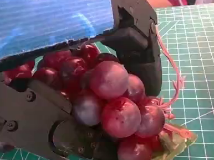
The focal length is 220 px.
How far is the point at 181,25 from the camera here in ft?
0.82

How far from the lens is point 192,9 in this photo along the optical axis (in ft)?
0.91

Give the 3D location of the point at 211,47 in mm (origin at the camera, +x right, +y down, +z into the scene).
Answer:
(99, -31, 206)

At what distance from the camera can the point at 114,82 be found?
0.321 feet

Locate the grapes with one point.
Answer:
(114, 106)

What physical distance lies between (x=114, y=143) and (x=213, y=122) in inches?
2.85

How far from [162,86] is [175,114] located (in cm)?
3.3

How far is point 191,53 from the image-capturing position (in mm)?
204

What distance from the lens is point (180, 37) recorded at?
231 millimetres

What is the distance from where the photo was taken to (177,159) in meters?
0.12

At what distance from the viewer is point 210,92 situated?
0.16 meters

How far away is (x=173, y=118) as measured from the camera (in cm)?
14.7

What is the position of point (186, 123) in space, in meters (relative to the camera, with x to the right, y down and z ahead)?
(0.053, 0.029, 0.143)
